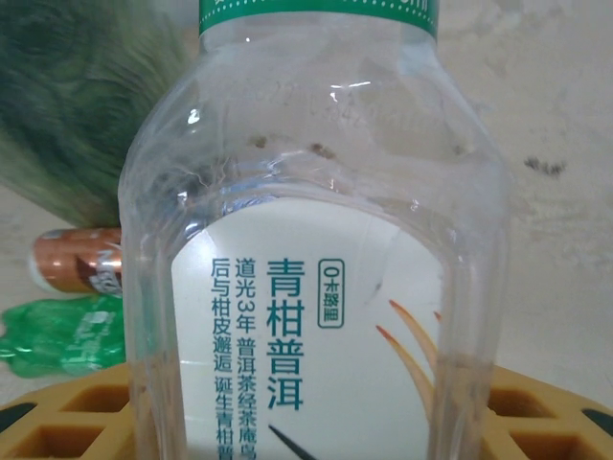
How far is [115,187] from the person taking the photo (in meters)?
0.302

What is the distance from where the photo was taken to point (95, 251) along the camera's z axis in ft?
1.018

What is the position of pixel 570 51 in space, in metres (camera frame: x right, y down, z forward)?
(0.272, -0.180, 0.382)

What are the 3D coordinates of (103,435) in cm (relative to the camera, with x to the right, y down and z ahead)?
(-3.0, 3.1, 5.7)

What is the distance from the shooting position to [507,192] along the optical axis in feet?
1.025

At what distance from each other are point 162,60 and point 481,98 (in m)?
0.300

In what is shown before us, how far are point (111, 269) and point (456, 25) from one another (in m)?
0.453

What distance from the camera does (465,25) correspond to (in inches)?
17.20

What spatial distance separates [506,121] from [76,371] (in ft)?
1.395

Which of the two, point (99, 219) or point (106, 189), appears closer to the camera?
point (106, 189)

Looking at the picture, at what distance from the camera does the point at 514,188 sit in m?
0.319

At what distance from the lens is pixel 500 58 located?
15.67 inches

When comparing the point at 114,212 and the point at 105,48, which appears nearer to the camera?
the point at 105,48

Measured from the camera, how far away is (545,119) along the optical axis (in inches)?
13.65

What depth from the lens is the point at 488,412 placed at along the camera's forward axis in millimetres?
61

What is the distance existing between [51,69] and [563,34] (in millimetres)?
470

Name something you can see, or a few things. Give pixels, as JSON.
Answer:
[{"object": "white label", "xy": [316, 249]}]
